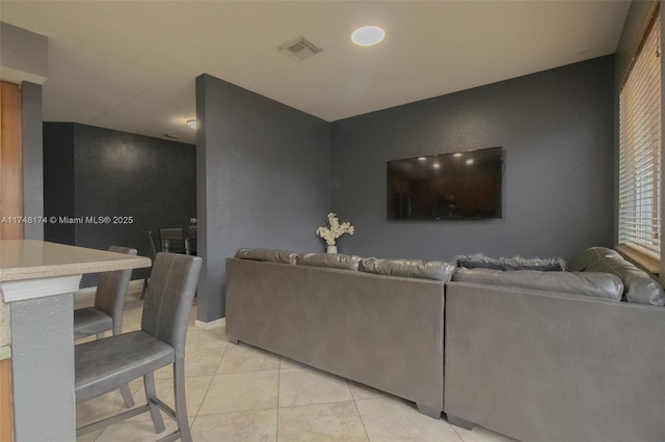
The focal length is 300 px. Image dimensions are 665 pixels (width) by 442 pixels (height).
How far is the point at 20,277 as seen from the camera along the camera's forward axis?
71 cm

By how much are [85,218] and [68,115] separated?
1504mm

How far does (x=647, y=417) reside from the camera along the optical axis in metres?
1.18

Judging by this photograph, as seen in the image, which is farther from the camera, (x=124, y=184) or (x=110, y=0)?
(x=124, y=184)

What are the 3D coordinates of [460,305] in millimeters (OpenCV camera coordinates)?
(652, 430, 1522)

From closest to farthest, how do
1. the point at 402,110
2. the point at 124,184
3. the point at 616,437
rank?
1. the point at 616,437
2. the point at 402,110
3. the point at 124,184

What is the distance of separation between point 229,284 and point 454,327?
182 cm

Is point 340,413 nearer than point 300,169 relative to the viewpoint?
Yes

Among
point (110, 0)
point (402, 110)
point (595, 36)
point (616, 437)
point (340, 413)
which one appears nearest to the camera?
point (616, 437)

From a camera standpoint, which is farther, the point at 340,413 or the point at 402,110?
the point at 402,110

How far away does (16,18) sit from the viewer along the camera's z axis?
2197 mm

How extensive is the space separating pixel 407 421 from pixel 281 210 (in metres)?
2.90

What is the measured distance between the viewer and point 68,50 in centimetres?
263

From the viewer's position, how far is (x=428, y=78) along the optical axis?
3.27 metres

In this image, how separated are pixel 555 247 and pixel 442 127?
1889 millimetres

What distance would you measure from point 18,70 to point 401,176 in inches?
154

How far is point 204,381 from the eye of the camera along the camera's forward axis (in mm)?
2047

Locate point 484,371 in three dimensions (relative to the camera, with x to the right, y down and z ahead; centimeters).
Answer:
(74, 74, 146)

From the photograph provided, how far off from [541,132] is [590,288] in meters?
2.59

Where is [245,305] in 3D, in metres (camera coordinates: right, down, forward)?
(-0.71, 0.69, 2.44)

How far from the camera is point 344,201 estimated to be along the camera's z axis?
475cm

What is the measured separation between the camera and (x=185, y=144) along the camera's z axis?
5930 mm

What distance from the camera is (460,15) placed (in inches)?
86.8
